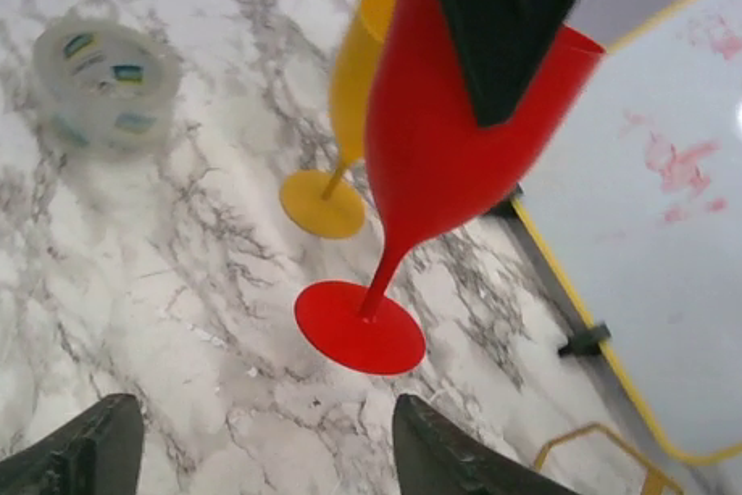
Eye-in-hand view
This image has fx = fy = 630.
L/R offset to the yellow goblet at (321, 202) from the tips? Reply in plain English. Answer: The left/right gap between the gripper fingers and the yellow goblet at (321, 202) measures 3.5 centimeters right.
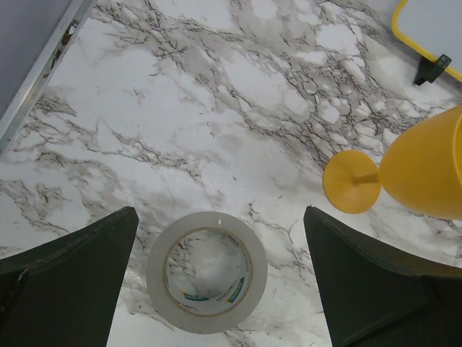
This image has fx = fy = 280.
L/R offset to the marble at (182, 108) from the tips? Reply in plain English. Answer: The left/right gap between the gripper fingers and the marble at (182, 108) measures 4.9 centimeters left.
